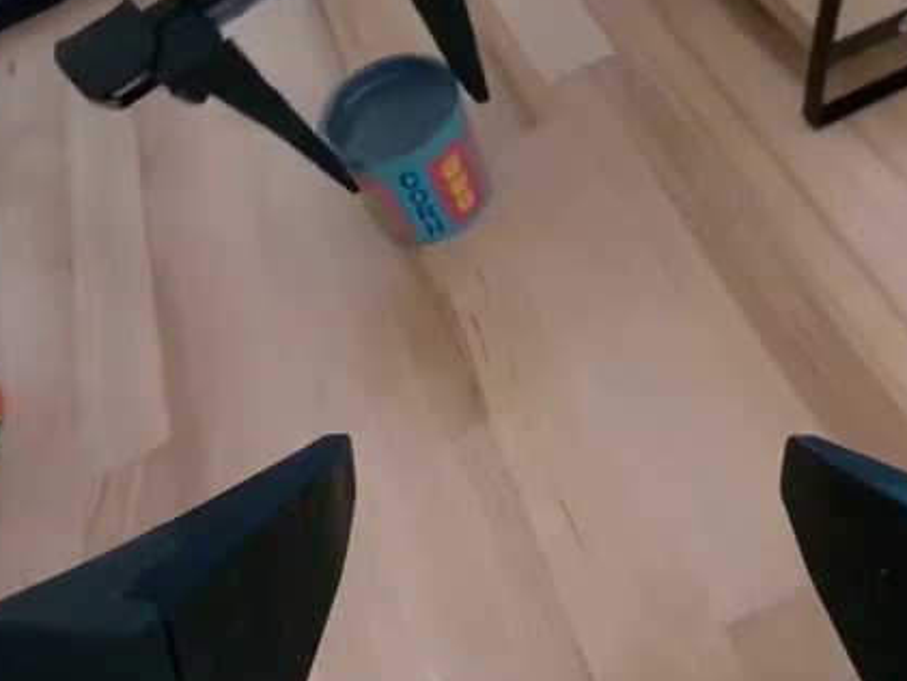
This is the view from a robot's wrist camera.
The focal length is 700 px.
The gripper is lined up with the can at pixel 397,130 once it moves 5.9 cm to the left and 3.5 cm up.
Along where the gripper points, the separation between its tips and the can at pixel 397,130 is 21.4 cm.
